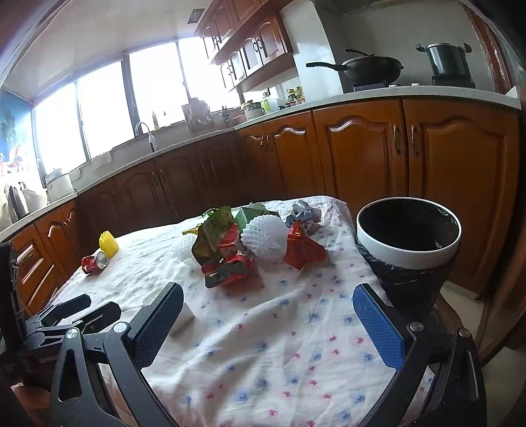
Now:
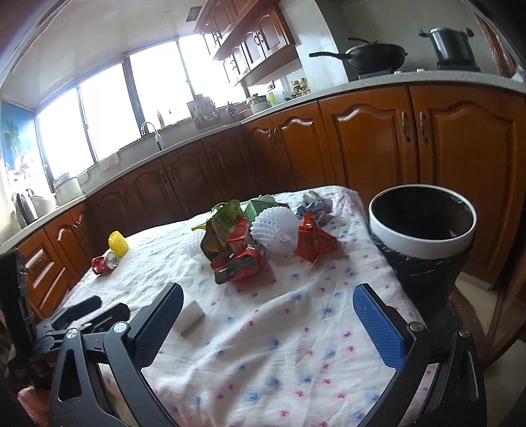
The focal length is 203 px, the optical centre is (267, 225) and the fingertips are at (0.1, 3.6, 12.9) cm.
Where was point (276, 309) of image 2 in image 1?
[265, 314]
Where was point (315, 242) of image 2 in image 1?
[303, 250]
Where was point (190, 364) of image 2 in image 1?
[180, 364]
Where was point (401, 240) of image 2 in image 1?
[387, 250]
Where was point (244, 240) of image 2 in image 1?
[234, 246]
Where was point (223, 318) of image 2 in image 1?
[213, 320]
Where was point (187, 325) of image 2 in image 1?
[177, 327]
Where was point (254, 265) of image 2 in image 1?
[243, 270]
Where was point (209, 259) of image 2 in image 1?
[200, 263]
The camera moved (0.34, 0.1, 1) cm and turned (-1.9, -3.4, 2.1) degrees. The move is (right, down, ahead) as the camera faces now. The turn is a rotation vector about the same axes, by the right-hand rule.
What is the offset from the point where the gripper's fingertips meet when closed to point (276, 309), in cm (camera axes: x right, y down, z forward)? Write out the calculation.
Match in image 1: (265, 314)
Lens distortion: small
Corrected for the turn = (265, 314) rotated by (1.9, 3.4, -2.1) degrees = (280, 306)
Shift in x = 280 - 276 = 4 px, too small to triangulate
Depth ~ 20.9 cm
Right of the camera ~ 1.1 cm
Down from the camera ~ 9.3 cm
From the fingertips = (right, down, depth) - fingertips = (1.1, 9.3, 20.9) - (0.1, 3.6, 12.9) = (1.0, 5.7, 8.0) cm
Would the fingertips close on that exact spot? no
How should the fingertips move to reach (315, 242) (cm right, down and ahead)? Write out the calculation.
Match in image 1: (303, 250)
Lens distortion: small
Corrected for the turn = (303, 250) rotated by (1.9, 3.4, -2.1) degrees = (316, 242)
Shift in x = 316 - 315 = 1 px, too small to triangulate
Depth ~ 27.5 cm
Right of the camera = (x - centre x) * depth / focal length = (315 - 267) * 27.5 / 203 = 6.5 cm
Down from the camera = (y - centre y) * depth / focal length = (242 - 225) * 27.5 / 203 = 2.3 cm
From the fingertips = (right, down, depth) - fingertips = (6.5, 2.3, 27.5) - (0.1, 3.6, 12.9) = (6.4, -1.3, 14.6) cm
Would the fingertips close on that exact spot? no
